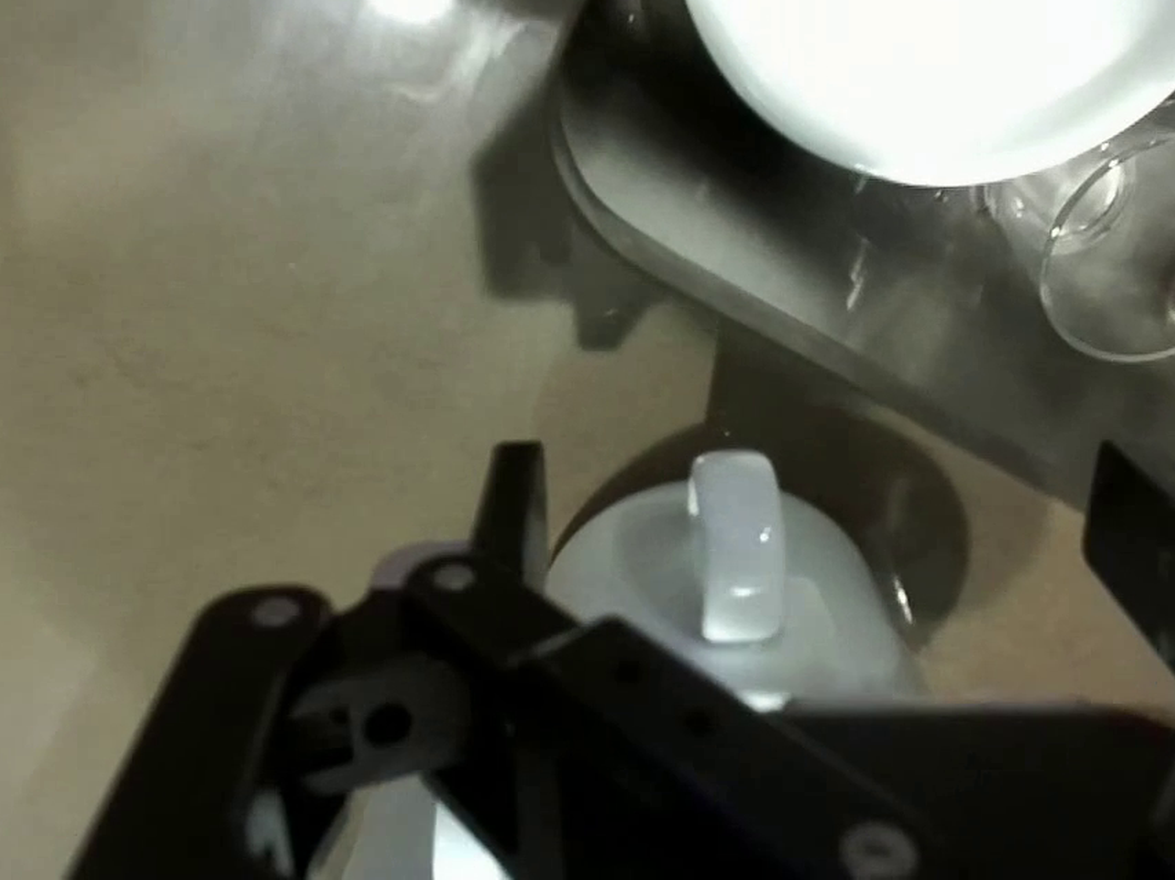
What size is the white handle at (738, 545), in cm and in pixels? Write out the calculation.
Physical size ≈ 3.1 cm
Opposite edges: (729, 450), (749, 642)
Size in the image = √((749 - 729)² + (642 - 450)²) = 193 px
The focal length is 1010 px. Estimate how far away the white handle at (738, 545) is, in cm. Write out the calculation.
Distance from the camera = focal length · physical size / size in the image = 1010 · 3.1 / 193 = 16.2 cm
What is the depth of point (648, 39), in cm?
30.1
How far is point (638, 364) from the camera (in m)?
0.209
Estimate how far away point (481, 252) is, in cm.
19.5
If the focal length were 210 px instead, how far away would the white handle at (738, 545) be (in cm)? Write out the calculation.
Distance from the camera = focal length · physical size / size in the image = 210 · 3.1 / 193 = 3.4 cm
